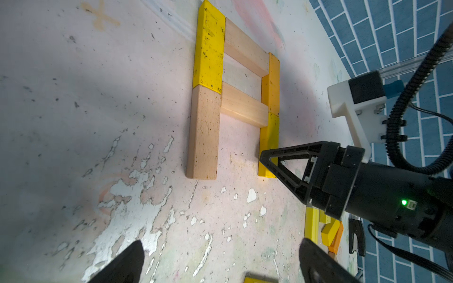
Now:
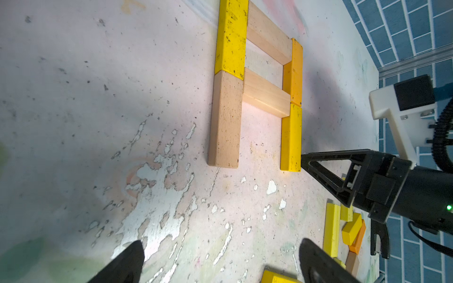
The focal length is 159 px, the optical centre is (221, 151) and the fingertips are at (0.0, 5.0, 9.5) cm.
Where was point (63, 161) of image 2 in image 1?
[28, 182]
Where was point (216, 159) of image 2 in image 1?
[194, 171]
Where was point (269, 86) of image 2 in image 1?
[247, 99]
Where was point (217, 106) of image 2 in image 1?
[195, 119]
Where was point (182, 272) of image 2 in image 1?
out of view
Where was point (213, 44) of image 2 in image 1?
[191, 58]
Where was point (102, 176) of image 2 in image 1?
[72, 196]
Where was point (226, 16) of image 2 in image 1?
[203, 32]
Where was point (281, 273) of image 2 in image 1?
[263, 279]
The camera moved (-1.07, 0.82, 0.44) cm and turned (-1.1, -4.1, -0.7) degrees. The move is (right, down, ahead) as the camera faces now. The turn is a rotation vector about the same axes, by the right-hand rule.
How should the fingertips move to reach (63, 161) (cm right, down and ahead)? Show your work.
Same point in image 1: (28, 182)
Lens distortion: small
Corrected for the turn = (28, 182) rotated by (1.1, 4.1, 0.7) degrees = (54, 174)
Parallax in y = 174 - 161 = 13 px
Pixels from centre = 174 - 151 = 23 px
Depth = (focal length · move down - pixels from centre · move ahead) / parallax = (159 · 0.82 - 23 · 0.44) / 13 = (130.38 - 10.12) / 13 = 120.26 / 13 = 9.3 cm
Right of the camera = (x - centre x) · depth / focal length = (63 - 221) · 9.3 / 159 = -9.2 cm
Down from the camera = (y - centre y) · depth / focal length = (161 - 151) · 9.3 / 159 = 0.6 cm
From the fingertips = (right, down, depth) - fingertips = (-9.2, 0.6, 9.3) - (0.0, 5.0, 9.5) = (-9.2, -4.4, -0.2) cm
Between the fingers? no
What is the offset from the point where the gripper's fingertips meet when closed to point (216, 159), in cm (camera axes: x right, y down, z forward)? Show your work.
Same point in image 1: (194, 171)
Lens distortion: small
Corrected for the turn = (194, 171) rotated by (1.1, 4.1, 0.7) degrees = (205, 167)
Parallax in x = 205 - 216 = -11 px
Pixels from centre = 205 - 221 = -16 px
Depth = (focal length · move right - pixels from centre · move ahead) / parallax = (159 · (-1.07) - (-16) · 0.44) / (-11) = (-170.13 - (-7.04)) / (-11) = -163.09 / (-11) = 14.8 cm
Right of the camera = (x - centre x) · depth / focal length = (216 - 221) · 14.8 / 159 = -0.5 cm
Down from the camera = (y - centre y) · depth / focal length = (159 - 151) · 14.8 / 159 = 0.7 cm
From the fingertips = (right, down, depth) - fingertips = (-0.5, 0.7, 14.8) - (0.0, 5.0, 9.5) = (-0.5, -4.3, 5.3) cm
Between the fingers? no
